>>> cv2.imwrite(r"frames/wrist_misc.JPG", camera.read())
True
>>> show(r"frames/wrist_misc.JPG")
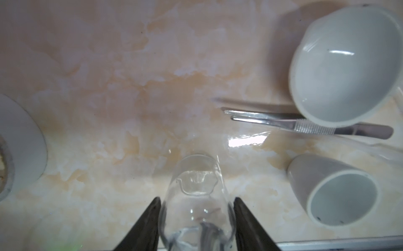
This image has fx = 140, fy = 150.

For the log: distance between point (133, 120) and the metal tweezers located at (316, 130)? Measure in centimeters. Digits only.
14.8
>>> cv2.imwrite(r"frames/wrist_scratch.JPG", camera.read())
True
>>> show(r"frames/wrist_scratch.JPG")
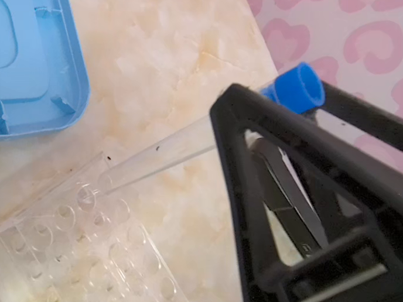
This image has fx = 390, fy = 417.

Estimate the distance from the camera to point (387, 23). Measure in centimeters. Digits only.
51.8
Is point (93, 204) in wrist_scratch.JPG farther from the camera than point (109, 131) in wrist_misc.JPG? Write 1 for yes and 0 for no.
1
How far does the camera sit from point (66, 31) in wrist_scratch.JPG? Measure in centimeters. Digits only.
28.4
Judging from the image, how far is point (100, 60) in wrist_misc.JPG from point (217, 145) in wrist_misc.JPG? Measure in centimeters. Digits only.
11.3
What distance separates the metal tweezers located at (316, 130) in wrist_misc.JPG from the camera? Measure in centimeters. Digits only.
11.1
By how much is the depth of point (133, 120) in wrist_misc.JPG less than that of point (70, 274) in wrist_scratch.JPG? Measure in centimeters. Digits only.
11.9
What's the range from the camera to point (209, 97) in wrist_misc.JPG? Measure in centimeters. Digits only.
11.2
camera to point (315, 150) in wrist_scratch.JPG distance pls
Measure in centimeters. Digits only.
13.1
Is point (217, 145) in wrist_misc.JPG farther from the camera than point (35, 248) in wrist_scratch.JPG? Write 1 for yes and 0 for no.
0
